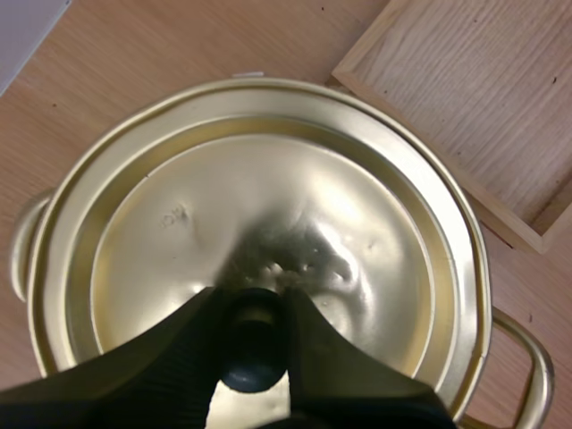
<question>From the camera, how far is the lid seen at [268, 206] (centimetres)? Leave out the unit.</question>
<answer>12.5</answer>
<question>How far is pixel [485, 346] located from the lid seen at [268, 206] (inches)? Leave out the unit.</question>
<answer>3.8</answer>
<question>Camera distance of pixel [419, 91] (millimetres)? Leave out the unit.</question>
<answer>206</answer>
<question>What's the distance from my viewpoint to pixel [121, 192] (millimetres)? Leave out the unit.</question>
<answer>120</answer>
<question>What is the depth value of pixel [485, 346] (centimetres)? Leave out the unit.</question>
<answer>13.0</answer>
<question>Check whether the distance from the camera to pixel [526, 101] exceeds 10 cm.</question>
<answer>yes</answer>
